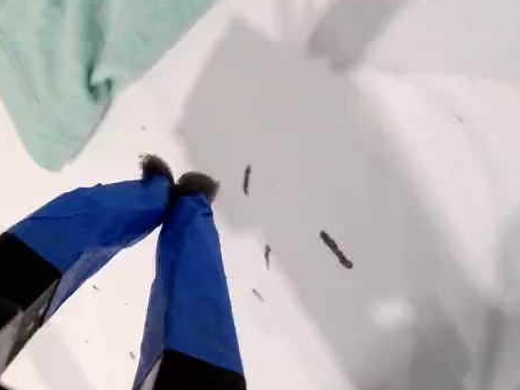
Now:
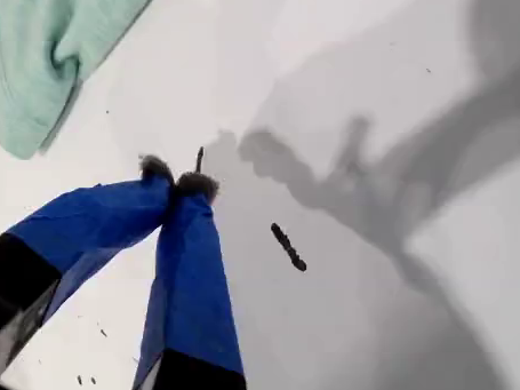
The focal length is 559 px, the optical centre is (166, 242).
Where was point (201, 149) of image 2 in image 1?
[248, 167]
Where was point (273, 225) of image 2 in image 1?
[322, 232]
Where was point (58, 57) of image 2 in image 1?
[94, 82]
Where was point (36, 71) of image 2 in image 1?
[71, 95]
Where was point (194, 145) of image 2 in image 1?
[239, 162]
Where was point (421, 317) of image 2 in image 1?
[458, 303]
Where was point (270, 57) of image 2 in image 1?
[313, 88]
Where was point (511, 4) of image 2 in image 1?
out of view
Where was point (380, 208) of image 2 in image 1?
[421, 218]
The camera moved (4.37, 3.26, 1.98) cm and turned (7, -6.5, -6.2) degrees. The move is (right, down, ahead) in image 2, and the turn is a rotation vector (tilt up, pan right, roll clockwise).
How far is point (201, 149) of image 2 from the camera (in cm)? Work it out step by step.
In image 1: (248, 167)
Lens distortion: small
Without the rotation = (248, 167) rotated by (-7, 6.5, 6.2) degrees = (317, 248)
Parallax in x = 317 − 201 = 116 px
Pixels from centre = 317 − 166 = 151 px
Depth = (focal length × move right − pixels from centre × move ahead) / parallax = (559 × 4.37 − 151 × 1.98) / 116 = (2442.83 − 298.98) / 116 = 2143.85 / 116 = 18.5 cm
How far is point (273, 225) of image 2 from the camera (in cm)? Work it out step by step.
In image 1: (322, 232)
Lens distortion: small
Without the rotation = (322, 232) rotated by (-7, 6.5, 6.2) degrees = (391, 323)
Parallax in x = 391 − 273 = 118 px
Pixels from centre = 391 − 166 = 225 px
Depth = (focal length × move right − pixels from centre × move ahead) / parallax = (559 × 4.37 − 225 × 1.98) / 118 = (2442.83 − 445.5) / 118 = 1997.33 / 118 = 16.9 cm
